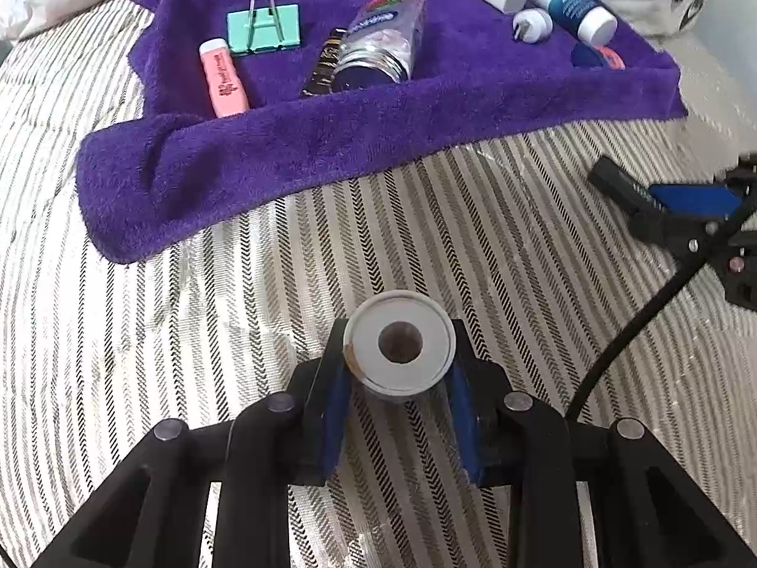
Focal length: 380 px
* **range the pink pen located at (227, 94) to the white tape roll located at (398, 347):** 13.3 centimetres.
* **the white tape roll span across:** 3.0 centimetres.
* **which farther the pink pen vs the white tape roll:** The pink pen.
